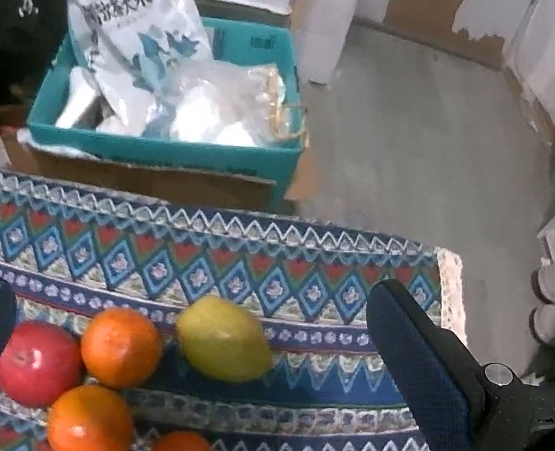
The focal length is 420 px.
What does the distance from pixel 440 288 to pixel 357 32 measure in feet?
4.187

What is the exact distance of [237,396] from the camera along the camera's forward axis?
34.1cm

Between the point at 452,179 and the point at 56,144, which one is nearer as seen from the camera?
the point at 56,144

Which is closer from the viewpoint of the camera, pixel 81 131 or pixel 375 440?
pixel 375 440

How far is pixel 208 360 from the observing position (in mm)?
312

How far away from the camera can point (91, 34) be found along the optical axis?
0.468 meters

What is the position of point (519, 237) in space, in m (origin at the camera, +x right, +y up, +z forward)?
(0.673, -0.057, 1.040)

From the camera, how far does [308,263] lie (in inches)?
15.92

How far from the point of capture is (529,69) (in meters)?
1.408

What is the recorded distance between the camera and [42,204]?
361 mm

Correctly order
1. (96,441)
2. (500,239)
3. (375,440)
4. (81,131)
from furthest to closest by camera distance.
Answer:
(500,239)
(81,131)
(375,440)
(96,441)

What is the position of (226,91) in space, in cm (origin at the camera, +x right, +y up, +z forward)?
(-6.1, 16.6, 50.7)

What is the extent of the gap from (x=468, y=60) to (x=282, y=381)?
1604mm

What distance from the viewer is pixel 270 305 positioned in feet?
1.266

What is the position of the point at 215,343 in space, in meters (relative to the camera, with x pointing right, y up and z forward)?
(-0.044, -0.090, 0.311)

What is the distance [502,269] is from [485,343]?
0.697 feet

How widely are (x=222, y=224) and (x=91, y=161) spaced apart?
8.61 inches

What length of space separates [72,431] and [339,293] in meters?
0.259

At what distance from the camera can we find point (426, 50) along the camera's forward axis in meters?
1.474

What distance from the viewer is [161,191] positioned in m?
0.547

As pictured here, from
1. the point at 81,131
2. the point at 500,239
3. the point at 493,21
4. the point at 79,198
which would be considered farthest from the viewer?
the point at 493,21

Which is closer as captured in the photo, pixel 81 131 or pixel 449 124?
pixel 81 131

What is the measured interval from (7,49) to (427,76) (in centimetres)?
129.4
